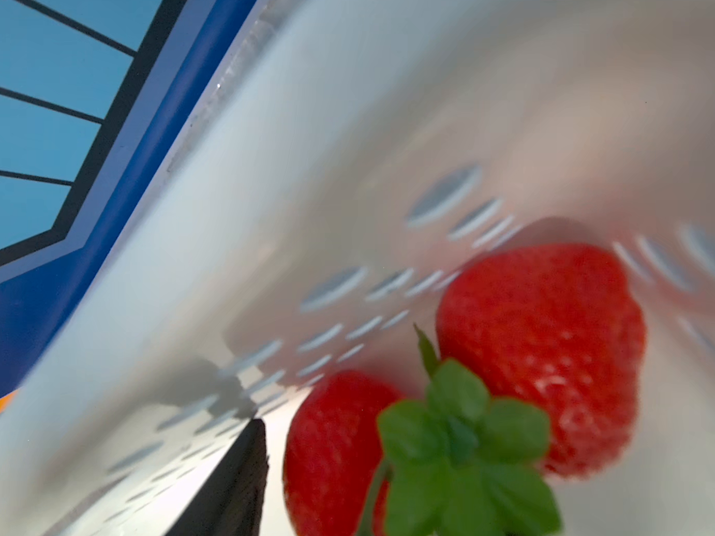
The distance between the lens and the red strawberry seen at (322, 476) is 9 centimeters.
